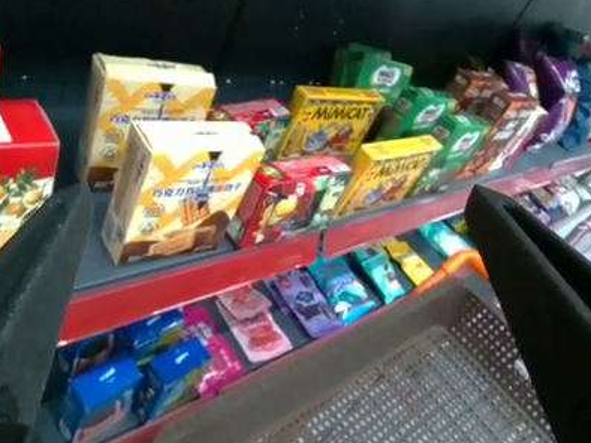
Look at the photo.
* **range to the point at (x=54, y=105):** 23 inches.
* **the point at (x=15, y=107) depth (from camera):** 13 inches.
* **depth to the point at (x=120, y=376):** 27 inches.
